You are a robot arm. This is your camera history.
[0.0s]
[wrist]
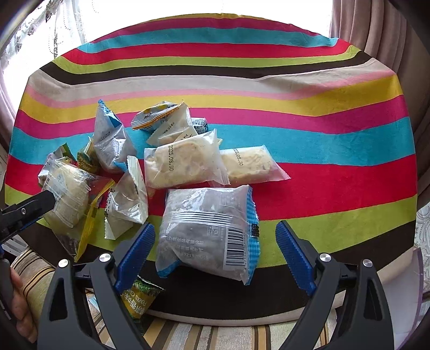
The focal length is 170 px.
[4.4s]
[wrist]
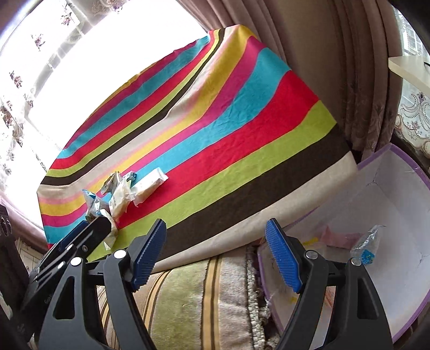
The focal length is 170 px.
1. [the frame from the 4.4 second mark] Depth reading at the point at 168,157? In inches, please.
12.8
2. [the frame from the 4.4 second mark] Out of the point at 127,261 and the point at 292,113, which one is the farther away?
point at 292,113
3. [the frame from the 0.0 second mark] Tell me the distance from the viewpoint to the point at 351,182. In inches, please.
6.5
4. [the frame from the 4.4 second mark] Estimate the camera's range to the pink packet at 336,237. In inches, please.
8.5
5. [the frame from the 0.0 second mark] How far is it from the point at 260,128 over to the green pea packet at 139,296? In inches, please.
9.1
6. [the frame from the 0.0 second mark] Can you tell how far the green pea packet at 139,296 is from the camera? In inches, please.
3.5
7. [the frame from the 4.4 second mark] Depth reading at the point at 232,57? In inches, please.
10.7
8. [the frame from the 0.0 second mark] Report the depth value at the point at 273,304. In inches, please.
4.0
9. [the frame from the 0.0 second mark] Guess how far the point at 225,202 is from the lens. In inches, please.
4.4
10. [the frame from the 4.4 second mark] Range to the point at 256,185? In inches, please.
8.1
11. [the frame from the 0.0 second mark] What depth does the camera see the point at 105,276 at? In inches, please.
2.1
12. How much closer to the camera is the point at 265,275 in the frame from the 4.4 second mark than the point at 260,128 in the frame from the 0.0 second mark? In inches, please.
2.0
